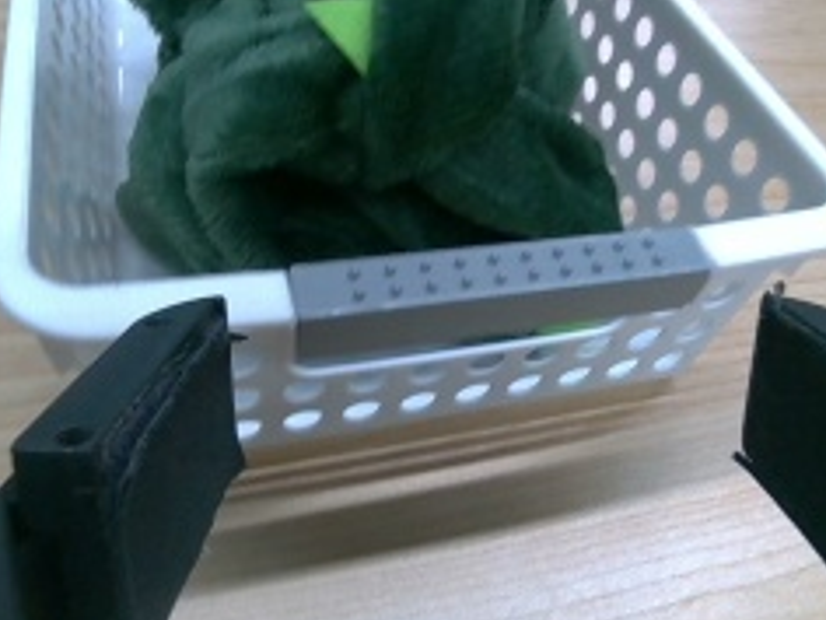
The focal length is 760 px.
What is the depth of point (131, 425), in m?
0.072
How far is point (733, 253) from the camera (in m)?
0.147
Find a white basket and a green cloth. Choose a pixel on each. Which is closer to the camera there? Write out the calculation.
White basket: at (404, 338), depth ≈ 13.5 cm
Green cloth: at (313, 155), depth ≈ 15.6 cm
Compare the depths: 13.5 < 15.6
Closer to the camera: white basket
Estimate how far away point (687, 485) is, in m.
0.199
